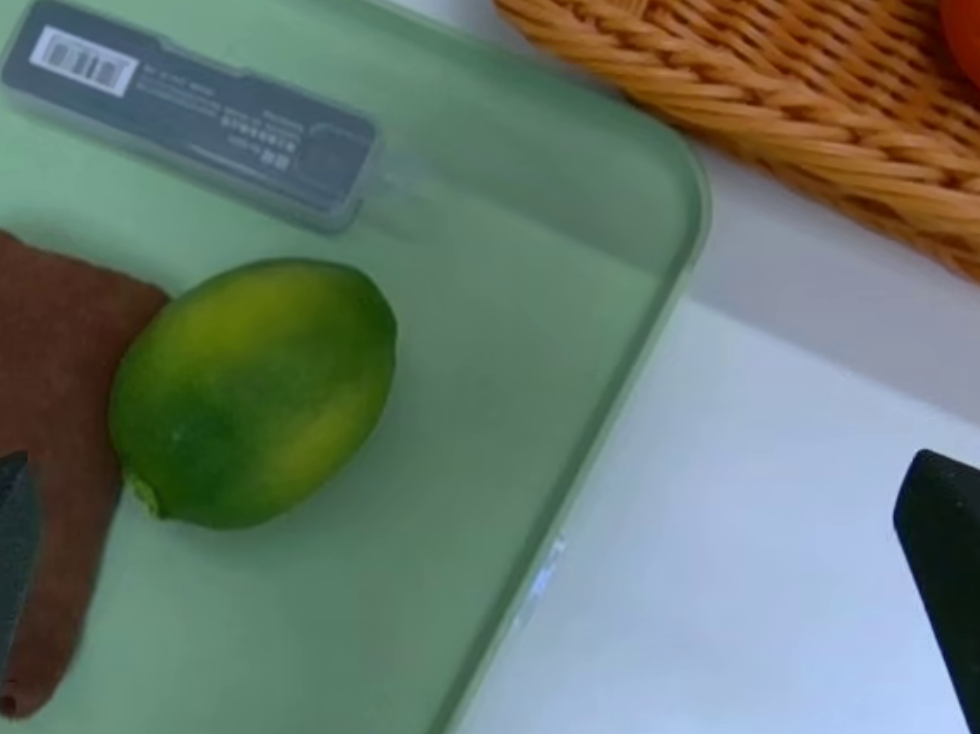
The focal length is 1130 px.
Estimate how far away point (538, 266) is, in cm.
35.0
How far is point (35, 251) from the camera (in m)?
0.304
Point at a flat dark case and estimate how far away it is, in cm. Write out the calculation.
Location: (196, 109)
Opposite edges: (13, 38), (363, 181)
Span in the image = sqrt((363 - 13)^2 + (181 - 38)^2) = 378 px
Actual span ≈ 12.5 cm
Depth = focal length * actual span / span in the image = 1130 * 12.5 / 378 = 37.4 cm
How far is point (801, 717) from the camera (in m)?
0.323
